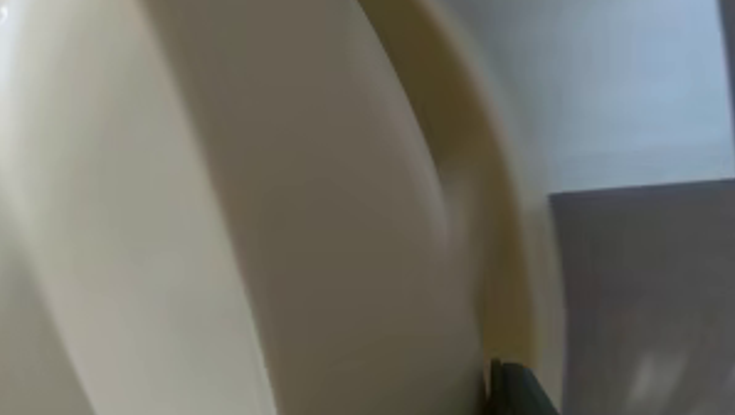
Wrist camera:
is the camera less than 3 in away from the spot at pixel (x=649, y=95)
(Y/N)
N
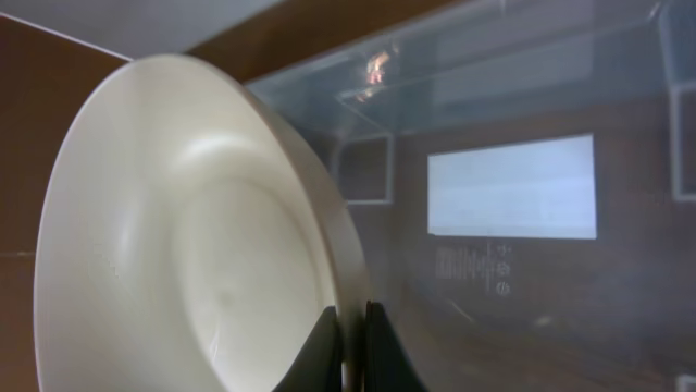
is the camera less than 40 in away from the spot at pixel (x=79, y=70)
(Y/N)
Y
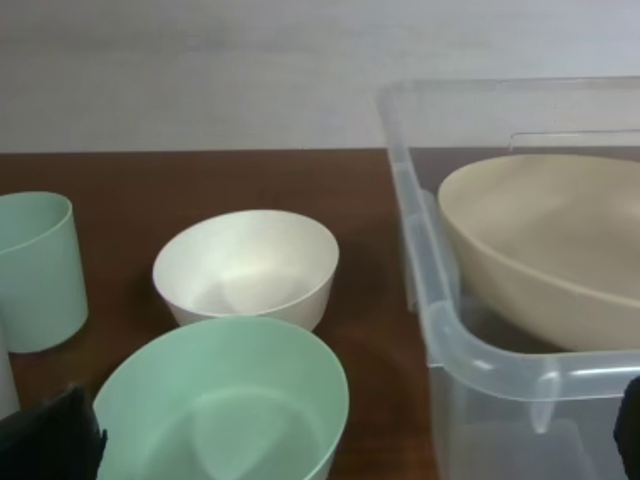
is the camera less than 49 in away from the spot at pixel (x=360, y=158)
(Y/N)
Y
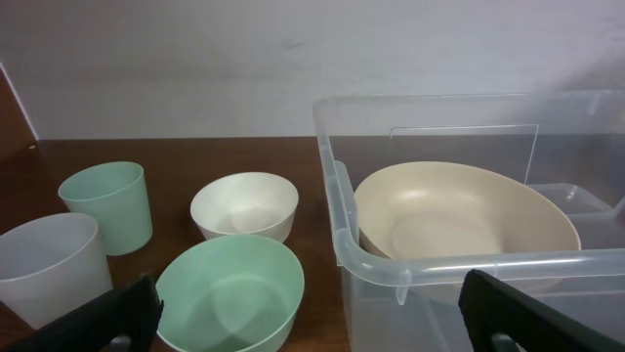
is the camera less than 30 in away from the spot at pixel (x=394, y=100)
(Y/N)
Y
